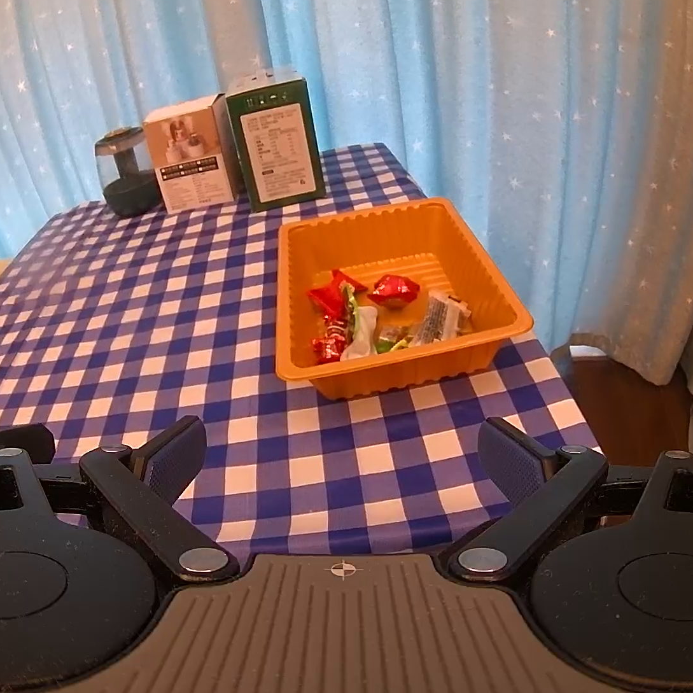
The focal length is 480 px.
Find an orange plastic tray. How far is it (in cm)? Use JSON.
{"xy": [419, 240], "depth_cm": 59.5}
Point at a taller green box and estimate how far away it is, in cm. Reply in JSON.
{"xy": [267, 105], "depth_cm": 67.7}
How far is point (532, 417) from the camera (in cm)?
37.7
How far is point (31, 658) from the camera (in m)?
0.03
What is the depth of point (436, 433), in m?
0.38
